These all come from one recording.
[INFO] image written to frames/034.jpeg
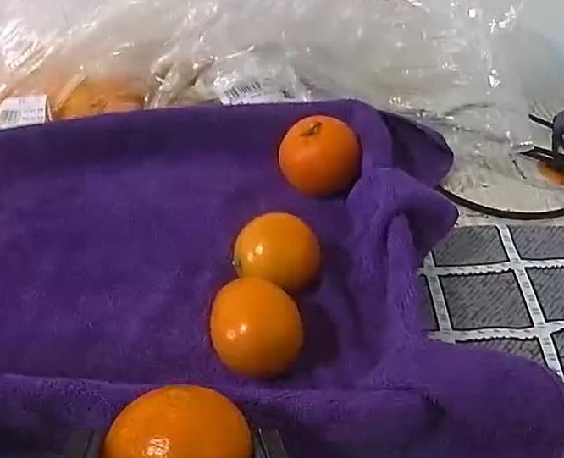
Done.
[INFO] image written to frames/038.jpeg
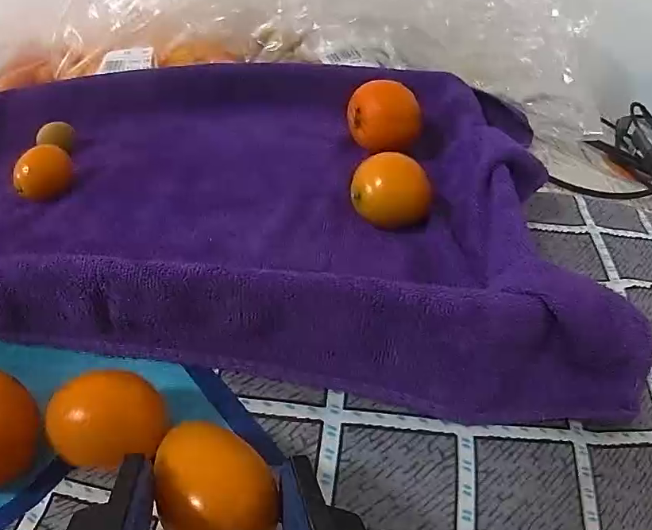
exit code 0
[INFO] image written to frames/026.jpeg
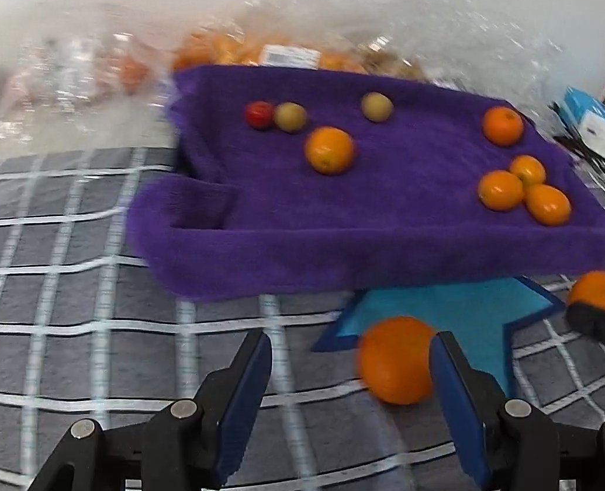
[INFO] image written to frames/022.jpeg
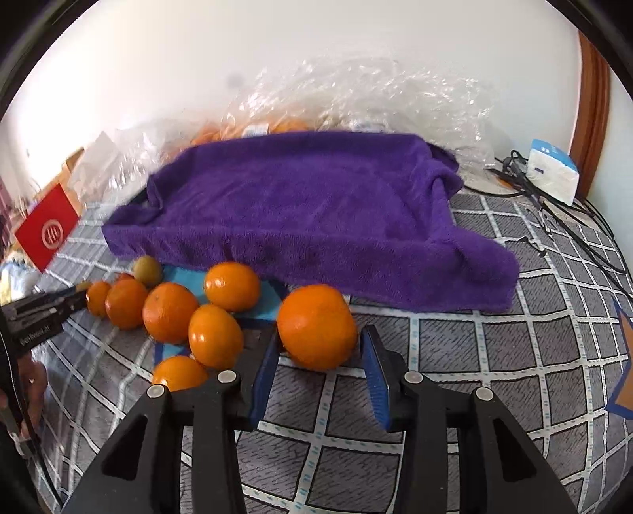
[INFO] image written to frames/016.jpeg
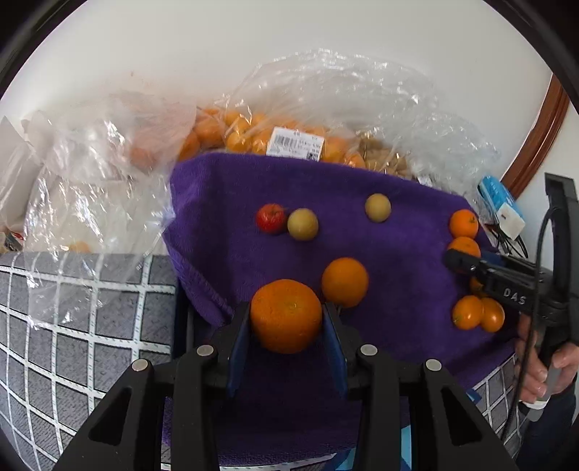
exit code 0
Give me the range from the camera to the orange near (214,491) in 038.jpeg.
96 millimeters
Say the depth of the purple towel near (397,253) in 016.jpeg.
187 millimeters
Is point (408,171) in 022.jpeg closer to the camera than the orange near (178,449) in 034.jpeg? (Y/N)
N
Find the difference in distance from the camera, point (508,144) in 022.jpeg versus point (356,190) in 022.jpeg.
95 millimeters
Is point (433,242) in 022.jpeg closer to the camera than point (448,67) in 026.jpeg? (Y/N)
Y
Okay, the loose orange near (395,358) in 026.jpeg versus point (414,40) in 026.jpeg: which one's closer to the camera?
The loose orange near (395,358) in 026.jpeg
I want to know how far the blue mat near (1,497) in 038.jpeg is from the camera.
113 millimeters
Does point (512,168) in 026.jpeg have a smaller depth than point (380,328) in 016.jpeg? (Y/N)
N
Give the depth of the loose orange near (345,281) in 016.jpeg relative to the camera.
131 millimeters
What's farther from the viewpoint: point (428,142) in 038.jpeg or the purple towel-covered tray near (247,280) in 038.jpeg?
Point (428,142) in 038.jpeg
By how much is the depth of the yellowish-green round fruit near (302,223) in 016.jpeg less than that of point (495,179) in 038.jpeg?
38 millimeters
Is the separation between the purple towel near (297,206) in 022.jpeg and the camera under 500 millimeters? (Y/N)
Y
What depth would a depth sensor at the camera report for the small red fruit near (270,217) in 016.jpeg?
162 millimeters
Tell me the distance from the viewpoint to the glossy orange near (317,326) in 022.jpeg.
100 millimeters
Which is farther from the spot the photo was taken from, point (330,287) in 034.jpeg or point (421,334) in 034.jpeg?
Point (330,287) in 034.jpeg
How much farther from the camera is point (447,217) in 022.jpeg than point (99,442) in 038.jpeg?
27 millimeters
